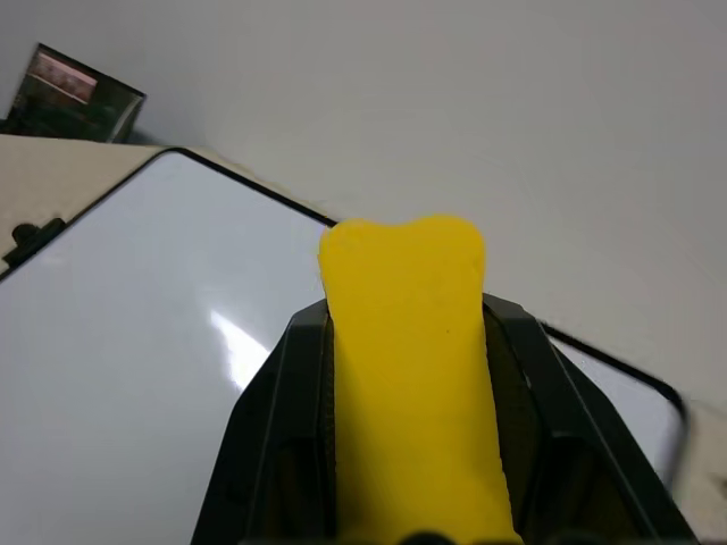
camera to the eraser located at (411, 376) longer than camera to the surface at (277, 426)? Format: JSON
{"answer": true}

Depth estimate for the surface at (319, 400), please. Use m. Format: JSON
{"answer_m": 0.068}

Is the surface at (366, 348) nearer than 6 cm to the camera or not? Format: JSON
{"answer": false}

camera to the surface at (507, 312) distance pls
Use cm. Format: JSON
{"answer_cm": 8.8}

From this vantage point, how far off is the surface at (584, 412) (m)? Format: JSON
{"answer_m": 0.064}

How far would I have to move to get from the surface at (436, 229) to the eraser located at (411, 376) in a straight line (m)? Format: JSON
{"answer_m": 0.033}

